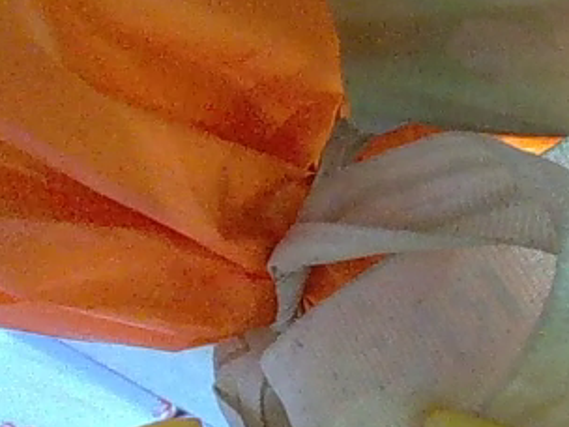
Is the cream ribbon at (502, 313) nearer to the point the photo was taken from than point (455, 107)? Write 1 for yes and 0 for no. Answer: 1
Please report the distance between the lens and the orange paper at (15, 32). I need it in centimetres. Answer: Its depth is about 7.8 centimetres.
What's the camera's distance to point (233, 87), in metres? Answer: It's roughly 0.100 metres from the lens.
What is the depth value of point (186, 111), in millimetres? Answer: 97 millimetres.
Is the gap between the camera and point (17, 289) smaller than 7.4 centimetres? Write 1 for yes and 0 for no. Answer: 0
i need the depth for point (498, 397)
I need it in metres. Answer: 0.086 metres from the camera.
